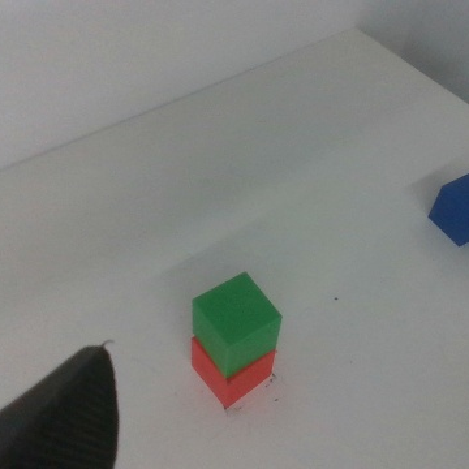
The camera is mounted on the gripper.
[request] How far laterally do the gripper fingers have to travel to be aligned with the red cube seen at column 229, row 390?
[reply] 0.041 m to the left
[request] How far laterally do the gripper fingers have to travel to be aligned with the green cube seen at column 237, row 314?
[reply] 0.032 m to the left
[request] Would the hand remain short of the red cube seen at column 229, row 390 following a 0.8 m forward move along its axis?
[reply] no
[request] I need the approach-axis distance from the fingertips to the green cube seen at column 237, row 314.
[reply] 0.286 m
